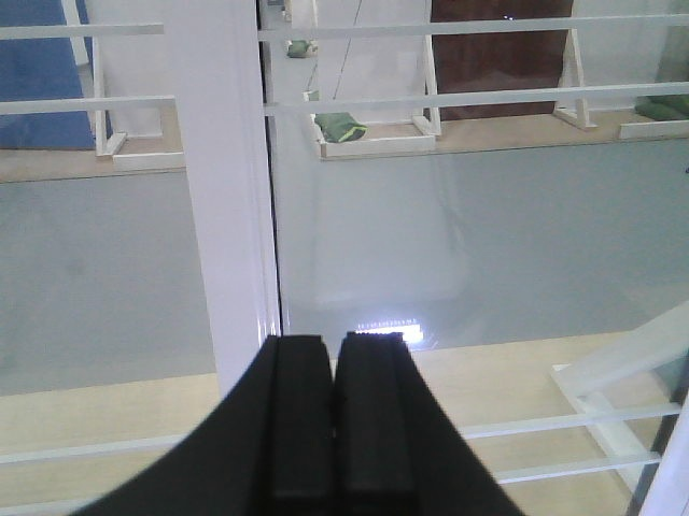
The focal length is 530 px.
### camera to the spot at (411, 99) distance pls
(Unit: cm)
Approximately 50.9cm.

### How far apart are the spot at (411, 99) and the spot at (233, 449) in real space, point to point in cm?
Approximately 45.5cm.

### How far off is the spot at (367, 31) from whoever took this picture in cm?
Approximately 47.4cm.

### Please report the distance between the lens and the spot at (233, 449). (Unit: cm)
Approximately 9.8cm.

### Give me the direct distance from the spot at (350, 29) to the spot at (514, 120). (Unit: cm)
Approximately 19.0cm.

